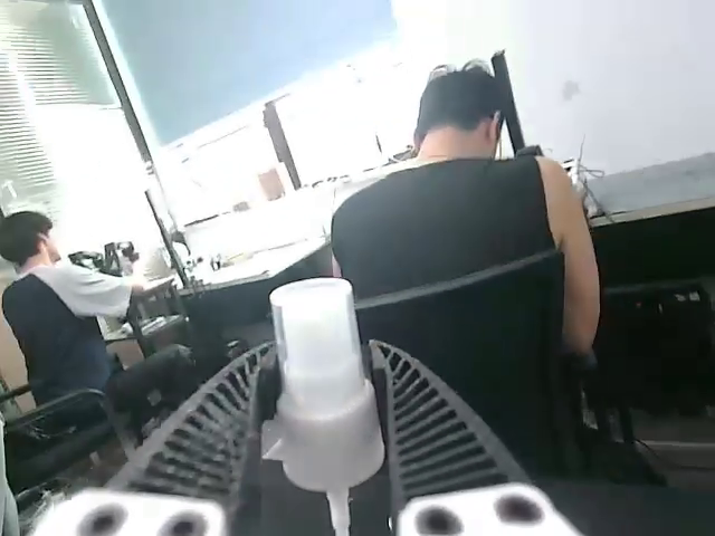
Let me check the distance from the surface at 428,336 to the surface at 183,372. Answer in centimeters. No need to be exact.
About 170 cm
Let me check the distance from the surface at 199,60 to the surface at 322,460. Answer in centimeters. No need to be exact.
About 289 cm
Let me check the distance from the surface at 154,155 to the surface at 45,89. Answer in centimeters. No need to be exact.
About 66 cm
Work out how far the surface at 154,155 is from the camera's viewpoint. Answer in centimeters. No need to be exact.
About 302 cm
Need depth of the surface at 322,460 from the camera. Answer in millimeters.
About 119 mm
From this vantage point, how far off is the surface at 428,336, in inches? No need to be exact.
About 28 in
